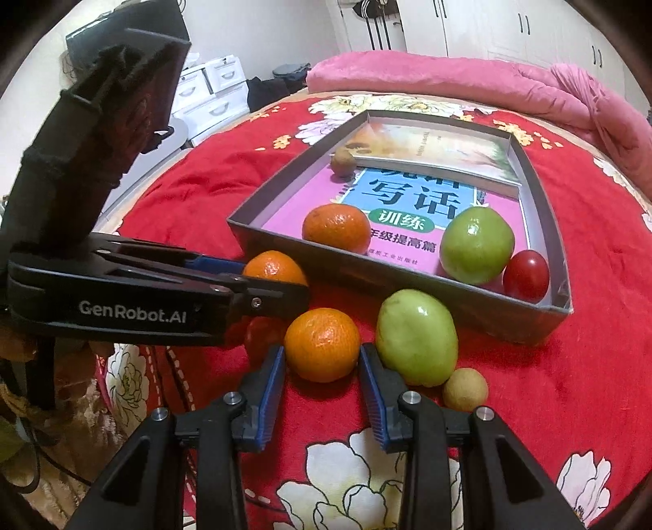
Estimate depth: the spot at (238, 146).
(A) 7 inches
(B) 14 inches
(C) 28 inches
Answer: (B)
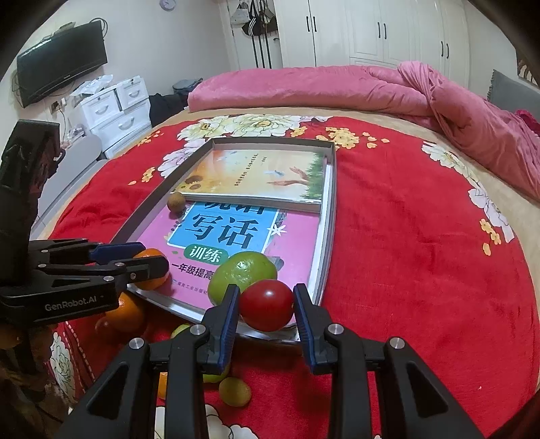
Estimate depth: the spot at (117, 164).
(A) 8 inches
(B) 16 inches
(C) 32 inches
Answer: (B)
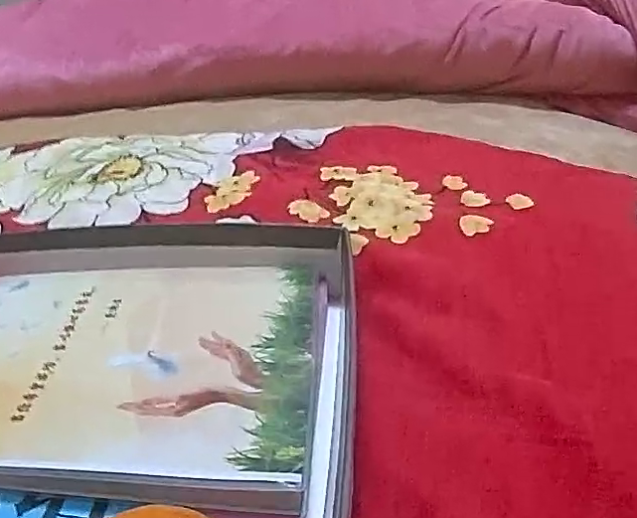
Estimate depth: the spot at (75, 117).
(A) 25 inches
(B) 36 inches
Answer: (A)
